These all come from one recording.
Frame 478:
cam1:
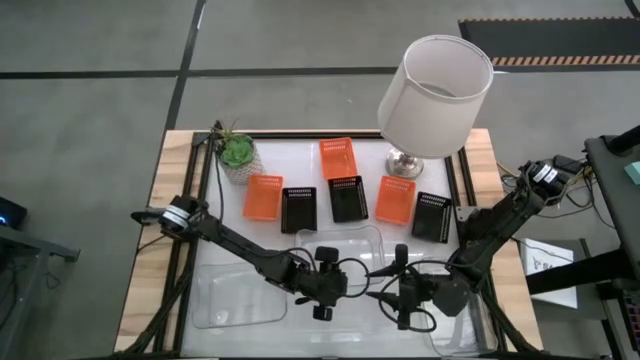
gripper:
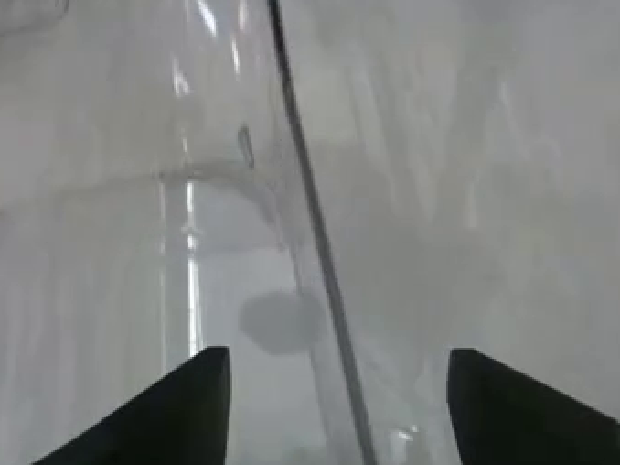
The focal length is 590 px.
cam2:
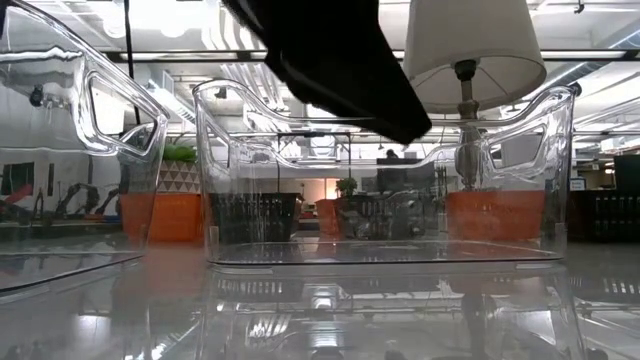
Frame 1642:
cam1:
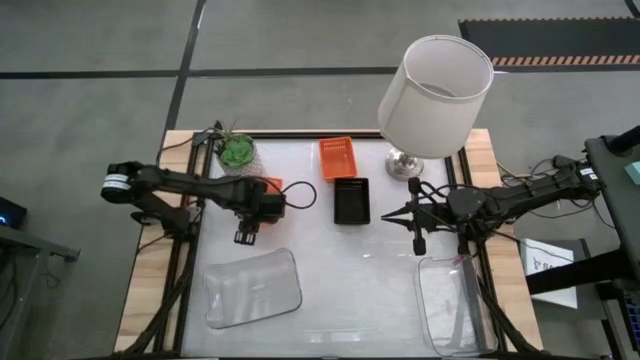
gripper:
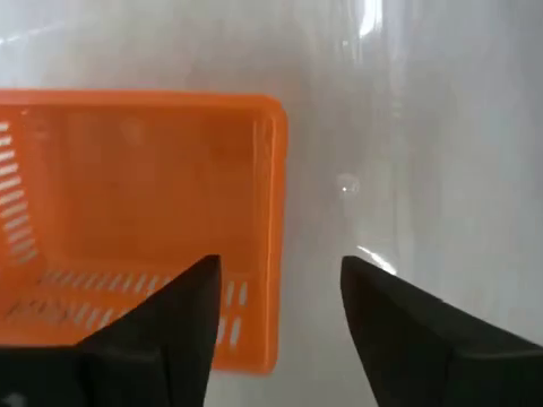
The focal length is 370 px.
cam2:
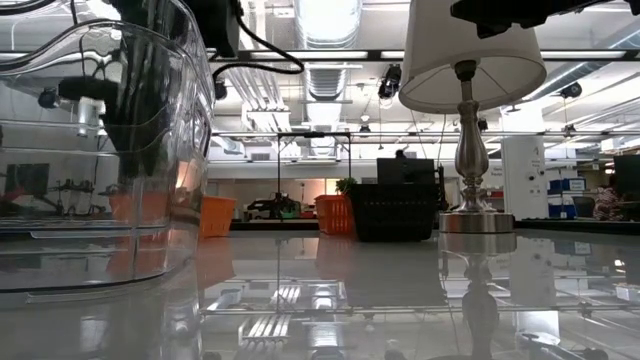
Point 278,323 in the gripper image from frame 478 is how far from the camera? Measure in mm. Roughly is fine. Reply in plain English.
It's roughly 188 mm from the lens.
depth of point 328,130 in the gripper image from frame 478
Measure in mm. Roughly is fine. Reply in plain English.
216 mm from the camera.
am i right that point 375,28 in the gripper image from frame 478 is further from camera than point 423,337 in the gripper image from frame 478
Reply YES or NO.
YES
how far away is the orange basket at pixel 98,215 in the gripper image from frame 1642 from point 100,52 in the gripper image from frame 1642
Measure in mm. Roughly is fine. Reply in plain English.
About 87 mm.
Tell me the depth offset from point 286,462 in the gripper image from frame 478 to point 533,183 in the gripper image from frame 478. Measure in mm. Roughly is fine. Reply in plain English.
29 mm farther.
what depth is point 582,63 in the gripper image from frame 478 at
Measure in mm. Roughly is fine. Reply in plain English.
The depth is 218 mm.
